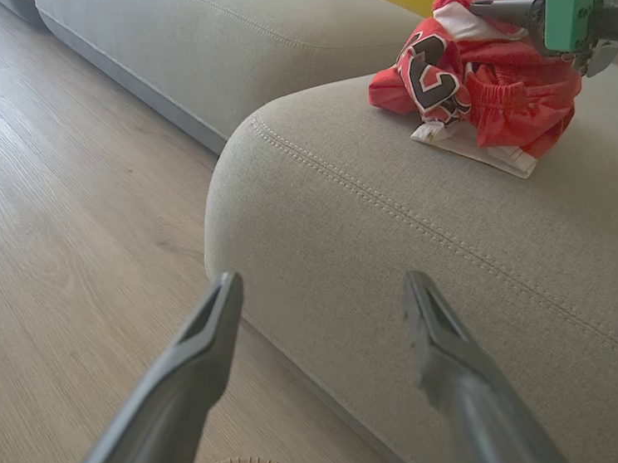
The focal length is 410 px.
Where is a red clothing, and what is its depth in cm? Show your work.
Pixel: (471, 76)
Edge pixels: (424, 20), (580, 81)
Apparent size = √((580 − 424)² + (81 − 20)²) = 168 px
True size ≈ 14.0 cm
Distance from the camera = focal length × true size ÷ apparent size = 410 × 14.0 ÷ 168 = 34.2 cm
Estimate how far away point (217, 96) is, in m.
0.80
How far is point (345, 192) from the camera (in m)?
0.36
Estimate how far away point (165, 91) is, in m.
0.91
